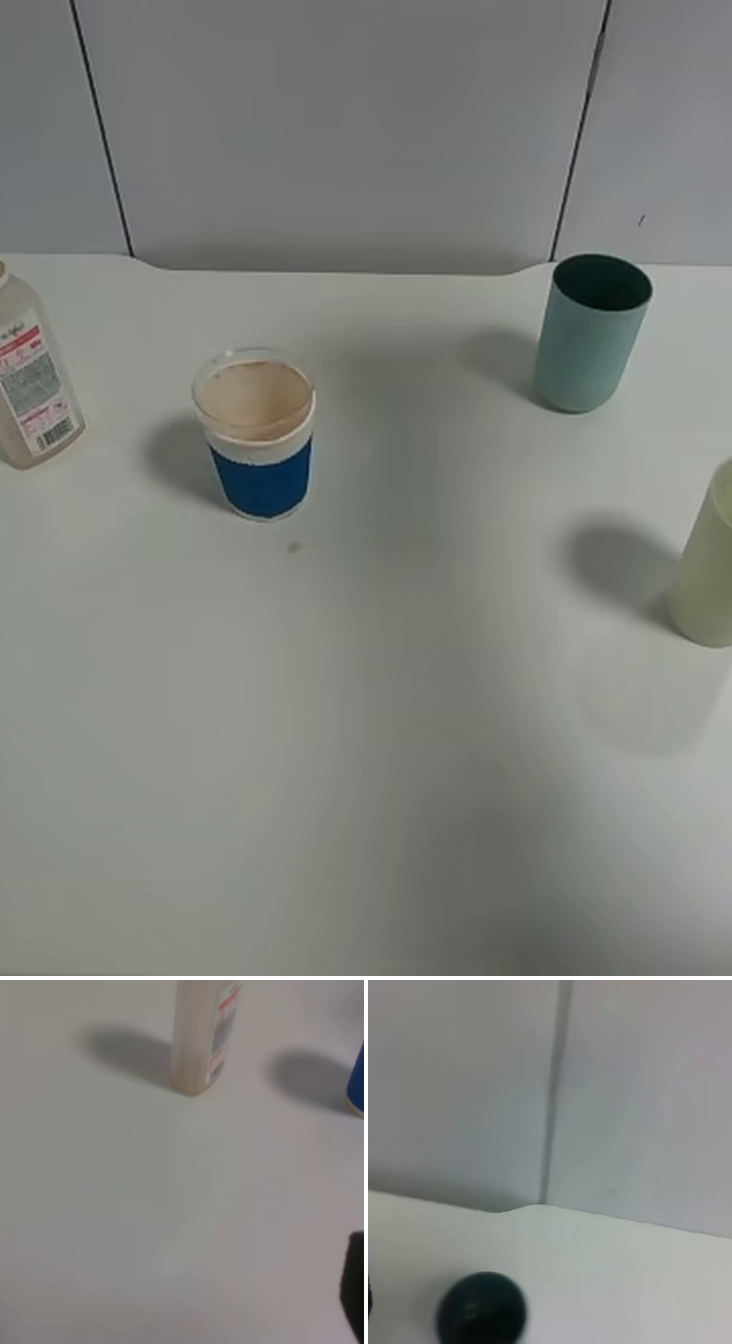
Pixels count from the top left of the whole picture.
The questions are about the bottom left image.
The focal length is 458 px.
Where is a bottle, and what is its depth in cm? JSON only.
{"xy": [205, 1032], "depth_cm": 39.1}
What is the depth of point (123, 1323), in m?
0.31
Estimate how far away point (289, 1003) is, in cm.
55.8
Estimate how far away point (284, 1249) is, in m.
0.34
